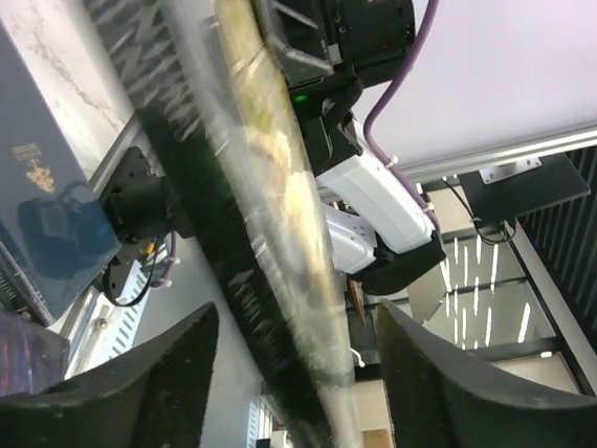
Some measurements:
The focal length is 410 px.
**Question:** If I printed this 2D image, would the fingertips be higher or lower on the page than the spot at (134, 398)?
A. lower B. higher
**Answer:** B

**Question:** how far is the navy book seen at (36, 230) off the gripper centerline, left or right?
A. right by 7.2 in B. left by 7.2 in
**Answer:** B

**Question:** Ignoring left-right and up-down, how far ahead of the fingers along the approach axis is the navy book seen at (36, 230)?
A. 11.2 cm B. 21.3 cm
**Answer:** A

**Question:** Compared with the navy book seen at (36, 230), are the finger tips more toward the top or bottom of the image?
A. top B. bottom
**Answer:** B

